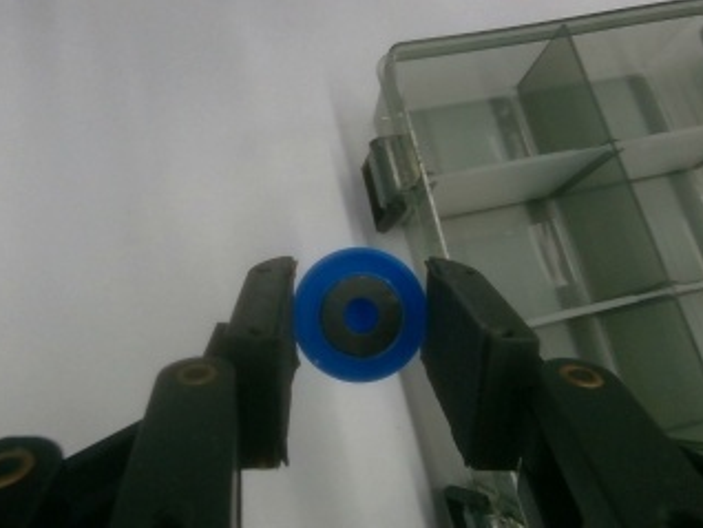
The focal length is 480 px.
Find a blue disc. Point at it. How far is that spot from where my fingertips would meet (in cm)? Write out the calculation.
Where the fingertips would meet: at (353, 290), depth ≈ 11.2 cm
Blue disc: at (350, 264), depth ≈ 8.7 cm
Ahead = object depth − fingertip depth = 8.7 − 11.2 = -2.5 cm
Right of the fingertips ≈ -0.2 cm
Down from the fingertips ≈ -0.6 cm
Distance = √(ahead² + right² + down²) = √((-2.5)² + (-0.2)² + (-0.6)²) = 2.6 cm
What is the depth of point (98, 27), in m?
0.201
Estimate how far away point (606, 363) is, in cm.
17.5
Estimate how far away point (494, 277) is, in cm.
18.2
